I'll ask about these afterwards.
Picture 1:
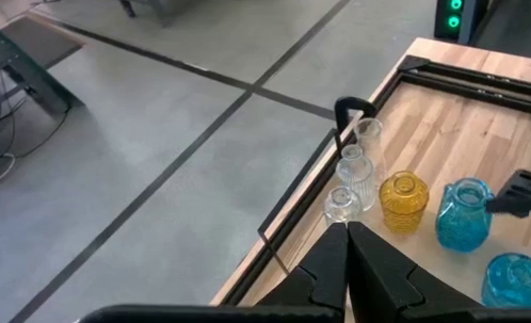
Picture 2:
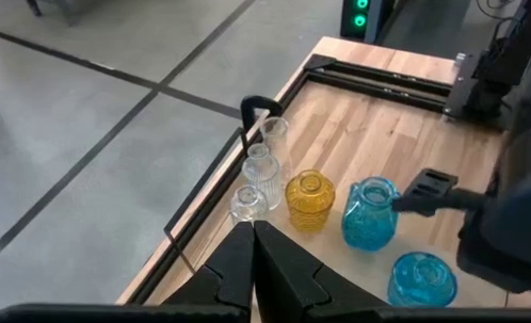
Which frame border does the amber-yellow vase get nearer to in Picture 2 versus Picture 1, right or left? left
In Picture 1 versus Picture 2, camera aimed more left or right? left
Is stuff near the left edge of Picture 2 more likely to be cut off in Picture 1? no
